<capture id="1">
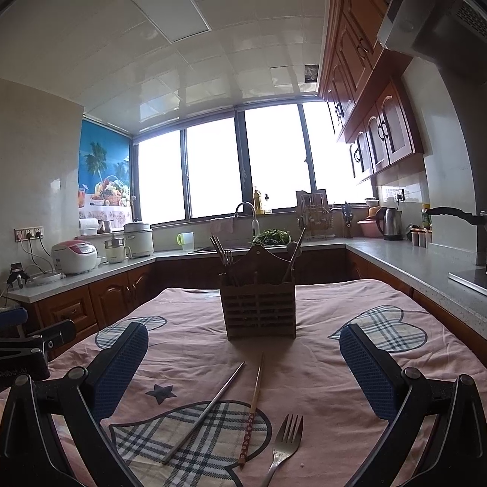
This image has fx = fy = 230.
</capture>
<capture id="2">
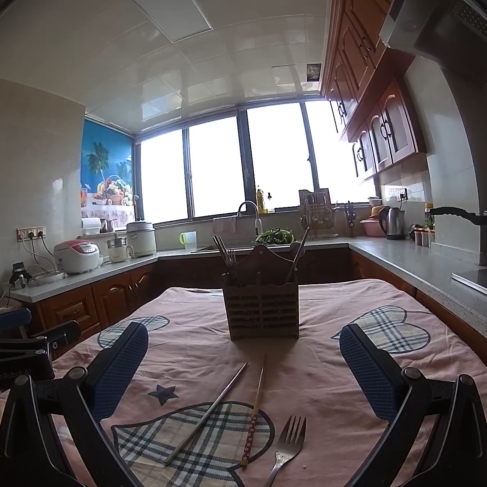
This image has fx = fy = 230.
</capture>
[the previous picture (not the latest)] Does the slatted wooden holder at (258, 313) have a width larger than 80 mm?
yes
